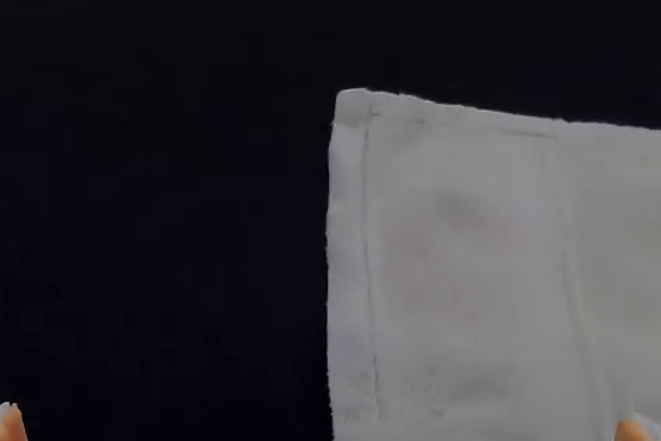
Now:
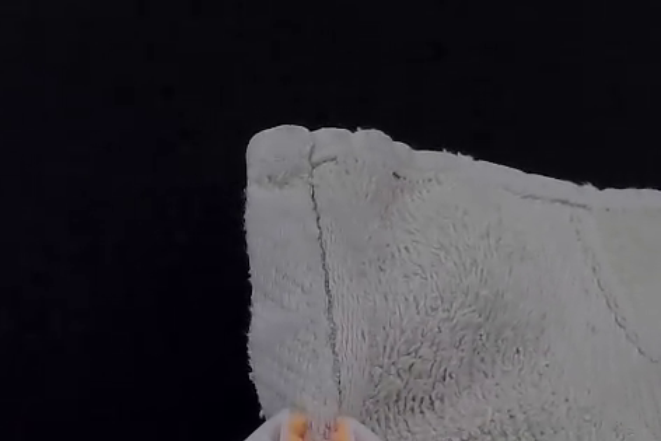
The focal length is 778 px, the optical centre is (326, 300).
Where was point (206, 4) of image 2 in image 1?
[365, 70]
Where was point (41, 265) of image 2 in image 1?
[180, 259]
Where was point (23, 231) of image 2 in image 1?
[169, 225]
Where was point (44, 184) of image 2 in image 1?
[195, 189]
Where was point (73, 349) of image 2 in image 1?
[195, 337]
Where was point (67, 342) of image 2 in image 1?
[191, 330]
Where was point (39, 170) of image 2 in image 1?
[194, 176]
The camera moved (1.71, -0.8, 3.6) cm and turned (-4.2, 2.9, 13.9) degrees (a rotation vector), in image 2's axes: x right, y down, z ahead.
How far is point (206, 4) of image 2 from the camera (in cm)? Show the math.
In image 1: (365, 70)
Lens distortion: too large to triangulate
Estimated depth: about 24.5 cm
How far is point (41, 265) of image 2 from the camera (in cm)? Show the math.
In image 1: (180, 259)
Lens distortion: too large to triangulate
Estimated depth: about 20.4 cm
